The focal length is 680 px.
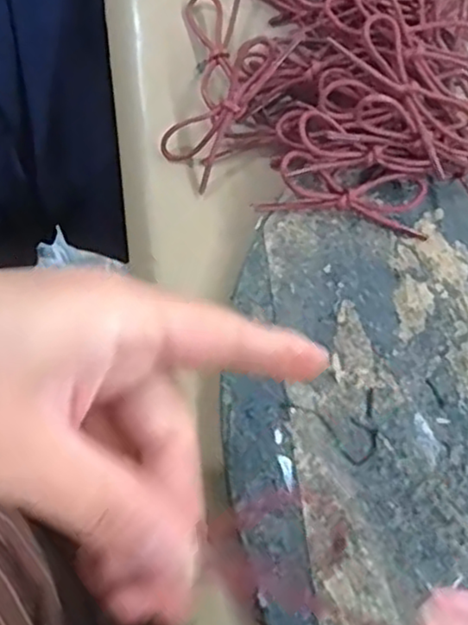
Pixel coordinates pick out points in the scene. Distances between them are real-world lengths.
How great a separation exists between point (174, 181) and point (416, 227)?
11.9 centimetres

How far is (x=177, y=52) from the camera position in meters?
0.33

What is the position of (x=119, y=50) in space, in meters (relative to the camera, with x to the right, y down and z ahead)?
(-0.062, -0.143, 0.345)

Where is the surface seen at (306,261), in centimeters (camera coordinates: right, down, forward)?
(3.3, -2.6, 32.0)

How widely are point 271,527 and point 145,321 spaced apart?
6.41 inches

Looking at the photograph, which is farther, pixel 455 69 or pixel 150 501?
pixel 455 69

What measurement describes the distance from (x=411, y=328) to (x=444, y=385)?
0.03 meters

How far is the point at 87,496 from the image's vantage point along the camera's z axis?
0.17m

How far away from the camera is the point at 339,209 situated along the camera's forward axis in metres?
0.32

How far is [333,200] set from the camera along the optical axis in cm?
31.3

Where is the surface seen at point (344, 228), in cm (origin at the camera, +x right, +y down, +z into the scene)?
(5.1, -4.2, 32.4)

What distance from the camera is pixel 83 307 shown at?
0.17 m

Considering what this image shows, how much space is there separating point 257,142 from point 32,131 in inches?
5.45

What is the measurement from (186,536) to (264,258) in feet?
0.52

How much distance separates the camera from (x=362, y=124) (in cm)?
30.6

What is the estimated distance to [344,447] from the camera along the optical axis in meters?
0.32

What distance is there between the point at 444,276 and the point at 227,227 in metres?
0.10

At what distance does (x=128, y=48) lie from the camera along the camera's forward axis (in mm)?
341

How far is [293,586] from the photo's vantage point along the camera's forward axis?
31.2 cm
